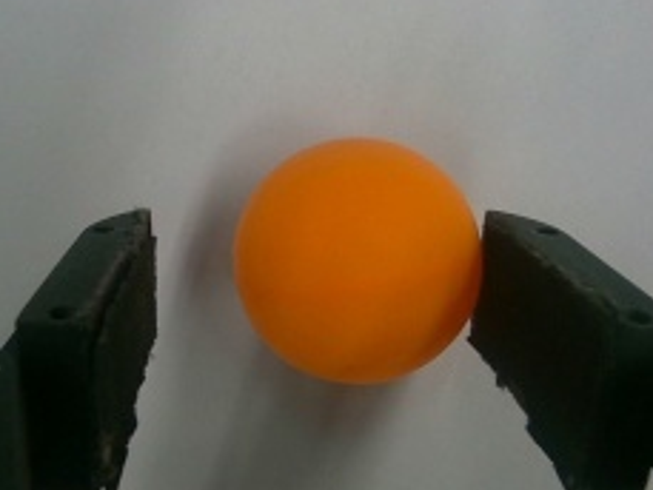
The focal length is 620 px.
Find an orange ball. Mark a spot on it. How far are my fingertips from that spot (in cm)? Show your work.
Where the fingertips would meet: at (315, 257), depth: about 11.4 cm
Orange ball: at (357, 249), depth: about 9.0 cm
Ahead = object depth - fingertip depth = 9.0 - 11.4 = -2.4 cm
Right of the fingertips: about 0.4 cm
Down from the fingertips: about -0.3 cm
Distance = sqrt(ahead^2 + right^2 + down^2) = sqrt((-2.4)^2 + 0.4^2 + (-0.3)^2) = 2.5 cm
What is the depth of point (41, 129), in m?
0.130
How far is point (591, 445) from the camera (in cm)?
6.9
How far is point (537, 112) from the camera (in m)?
0.126
